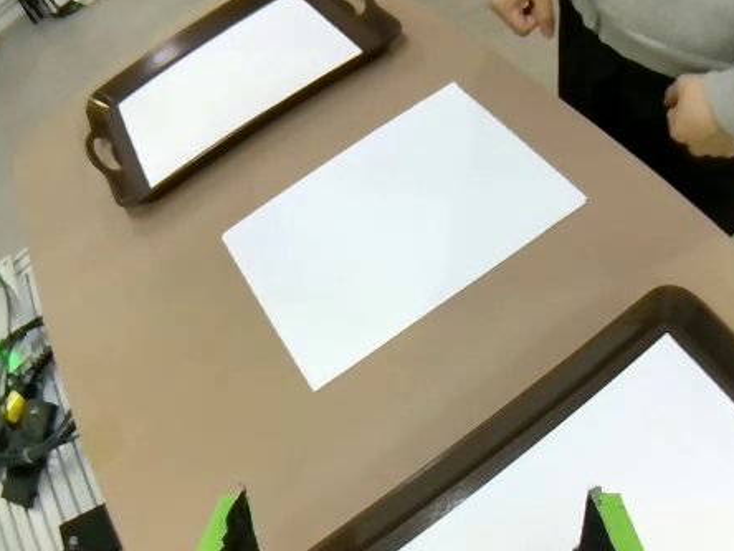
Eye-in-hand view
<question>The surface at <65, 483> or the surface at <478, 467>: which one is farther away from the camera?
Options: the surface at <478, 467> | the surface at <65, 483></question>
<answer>the surface at <65, 483></answer>
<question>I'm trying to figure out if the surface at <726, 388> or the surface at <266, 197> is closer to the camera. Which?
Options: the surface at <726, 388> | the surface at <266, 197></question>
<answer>the surface at <726, 388></answer>
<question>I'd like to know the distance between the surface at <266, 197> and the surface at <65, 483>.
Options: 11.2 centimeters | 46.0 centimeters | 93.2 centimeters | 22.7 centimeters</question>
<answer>46.0 centimeters</answer>
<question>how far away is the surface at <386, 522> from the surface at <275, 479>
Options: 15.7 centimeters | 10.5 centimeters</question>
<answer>10.5 centimeters</answer>
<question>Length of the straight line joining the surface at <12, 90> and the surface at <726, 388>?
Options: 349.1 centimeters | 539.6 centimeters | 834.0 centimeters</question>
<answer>349.1 centimeters</answer>
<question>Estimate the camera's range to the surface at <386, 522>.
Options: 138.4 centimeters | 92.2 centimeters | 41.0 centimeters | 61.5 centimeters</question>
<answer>41.0 centimeters</answer>
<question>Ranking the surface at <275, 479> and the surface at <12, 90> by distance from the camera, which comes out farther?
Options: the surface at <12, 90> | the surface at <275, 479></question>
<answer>the surface at <12, 90></answer>
